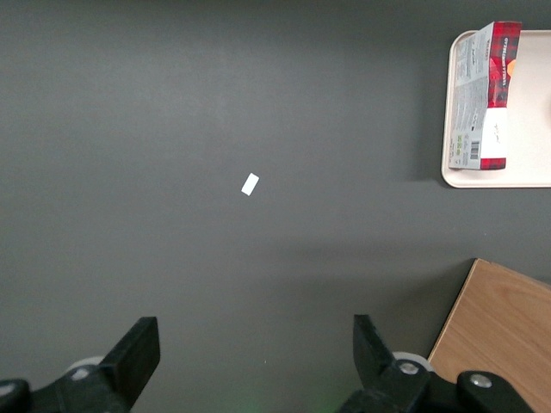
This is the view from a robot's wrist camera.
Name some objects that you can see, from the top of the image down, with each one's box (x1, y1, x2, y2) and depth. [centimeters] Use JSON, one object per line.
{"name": "red and white box", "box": [448, 22, 522, 170], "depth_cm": 49.3}
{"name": "white tray", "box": [442, 30, 551, 188], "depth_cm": 58.9}
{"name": "small white rectangle", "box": [241, 173, 259, 196], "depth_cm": 60.3}

